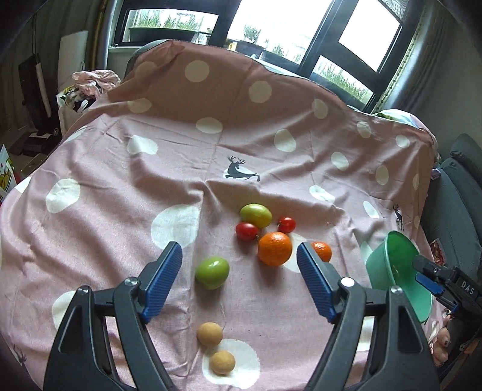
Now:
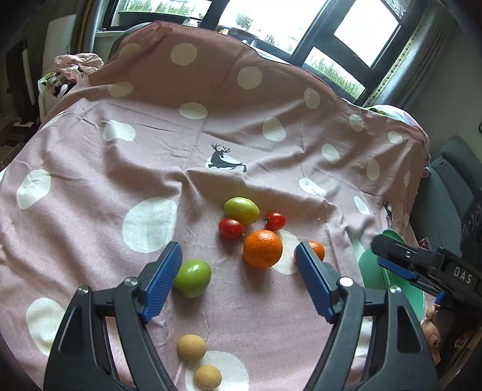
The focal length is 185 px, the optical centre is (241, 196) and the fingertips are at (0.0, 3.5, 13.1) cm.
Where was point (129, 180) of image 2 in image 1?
[155, 189]
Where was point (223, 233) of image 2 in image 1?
[240, 235]
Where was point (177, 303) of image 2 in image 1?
[198, 294]
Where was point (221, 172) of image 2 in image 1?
[237, 182]
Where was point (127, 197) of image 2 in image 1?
[154, 204]
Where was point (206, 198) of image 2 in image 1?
[224, 204]
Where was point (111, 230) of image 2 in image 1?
[140, 232]
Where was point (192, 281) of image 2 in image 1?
[212, 275]
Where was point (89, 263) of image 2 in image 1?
[120, 260]
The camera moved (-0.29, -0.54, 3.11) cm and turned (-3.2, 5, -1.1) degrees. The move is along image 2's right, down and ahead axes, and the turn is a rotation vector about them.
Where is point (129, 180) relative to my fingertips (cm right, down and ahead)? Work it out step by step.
In image 1: (155, 189)
Lens distortion: too large to triangulate
Estimated depth ~ 19.8 cm
Right of the camera ~ -13.9 cm
Down from the camera ~ -2.0 cm
Offset = (right, down, depth) - fingertips = (-13.9, -2.0, 19.8) - (0.0, 3.5, 13.1) = (-13.9, -5.5, 6.7) cm
Would closing now pinch that exact spot? no
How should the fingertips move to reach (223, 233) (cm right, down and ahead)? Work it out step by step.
In image 1: (240, 235)
Lens distortion: small
With the camera's turn undone = (240, 235) rotated by (3.2, -5, 1.1) degrees = (223, 224)
Shift in y = 224 - 233 = -9 px, too small to triangulate
Estimated depth ~ 21.5 cm
Right of the camera = (x - centre x) * depth / focal length = (223 - 241) * 21.5 / 185 = -2.1 cm
Down from the camera = (y - centre y) * depth / focal length = (233 - 196) * 21.5 / 185 = 4.3 cm
Offset = (right, down, depth) - fingertips = (-2.1, 4.3, 21.5) - (0.0, 3.5, 13.1) = (-2.1, 0.8, 8.4) cm
Would closing now pinch that exact spot? no
